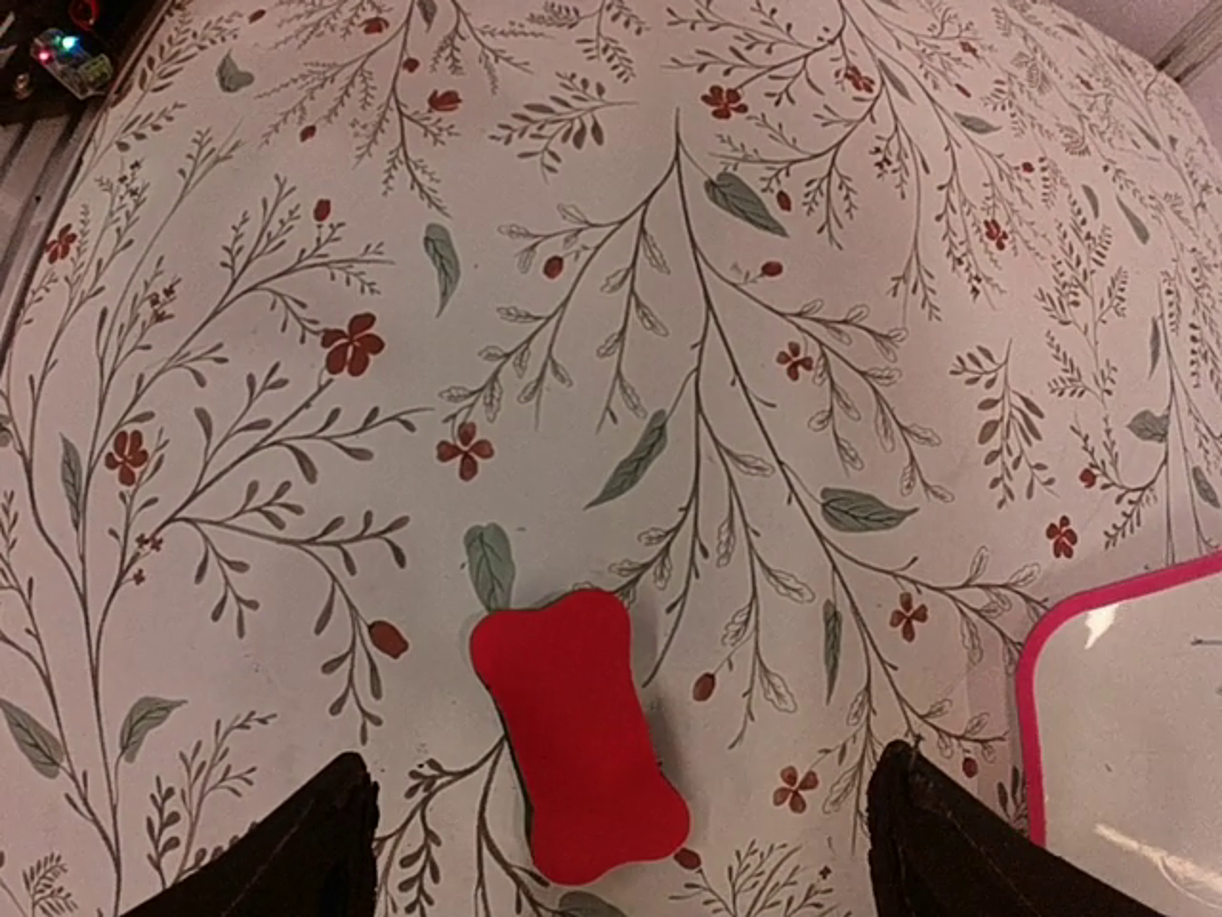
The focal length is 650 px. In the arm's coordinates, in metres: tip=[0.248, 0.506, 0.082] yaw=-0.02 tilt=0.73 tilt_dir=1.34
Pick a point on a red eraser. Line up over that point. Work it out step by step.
Red eraser: pixel (554, 667)
Where the gripper would land: (583, 740)
Gap right in the picture: about -0.006 m
Gap up in the picture: about 0.017 m
Picture right, in the arm's axes = (cos(yaw), sin(yaw)) = (cos(-0.02), sin(-0.02)) = (1.000, -0.020)
Picture up, in the arm's axes = (-sin(yaw), cos(yaw)) = (0.020, 1.000)
Move = gap right * picture right + gap up * picture up = -0.006 * (1.000, -0.020) + 0.017 * (0.020, 1.000) = (-0.006, 0.017) m
New position = tip + move = (0.248, 0.506) + (-0.006, 0.017) = (0.242, 0.523) m
Length of the move = sqrt((-0.006)^2 + 0.017^2) = 0.018 m
Lined up before moving (within 0.02 m)? 0.018 < 0.02, so yes
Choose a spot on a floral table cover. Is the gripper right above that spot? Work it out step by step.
Floral table cover: pixel (783, 323)
Where the gripper would land: (583, 740)
Gap right in the picture: about 0.068 m
Gap up in the picture: about 0.117 m
Picture right, in the arm's axes = (cos(yaw), sin(yaw)) = (cos(-0.02), sin(-0.02)) = (1.000, -0.020)
Picture up, in the arm's axes = (-sin(yaw), cos(yaw)) = (0.020, 1.000)
Move = gap right * picture right + gap up * picture up = 0.068 * (1.000, -0.020) + 0.117 * (0.020, 1.000) = (0.070, 0.116) m
New position = tip + move = (0.248, 0.506) + (0.070, 0.116) = (0.318, 0.622) m
Length of the move = sqrt(0.070^2 + 0.116^2) = 0.135 m
Lined up (within 0.02 m)? 0.135 >= 0.02, so no
